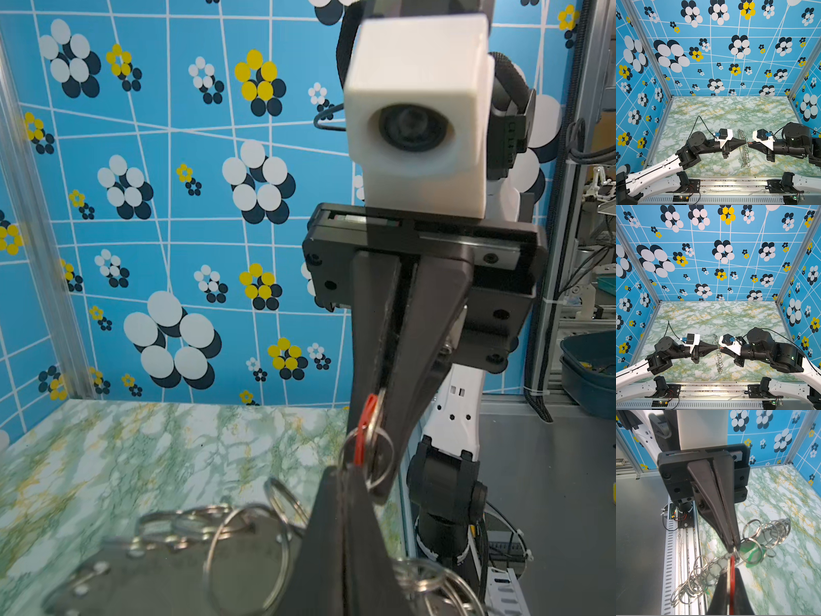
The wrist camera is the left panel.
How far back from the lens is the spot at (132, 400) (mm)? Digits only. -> 893
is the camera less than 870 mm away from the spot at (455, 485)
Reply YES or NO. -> YES
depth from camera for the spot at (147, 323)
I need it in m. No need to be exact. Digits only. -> 0.81
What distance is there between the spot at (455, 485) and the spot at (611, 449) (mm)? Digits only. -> 411
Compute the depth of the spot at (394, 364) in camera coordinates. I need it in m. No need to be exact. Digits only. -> 0.12
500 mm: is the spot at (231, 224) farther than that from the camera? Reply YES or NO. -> YES
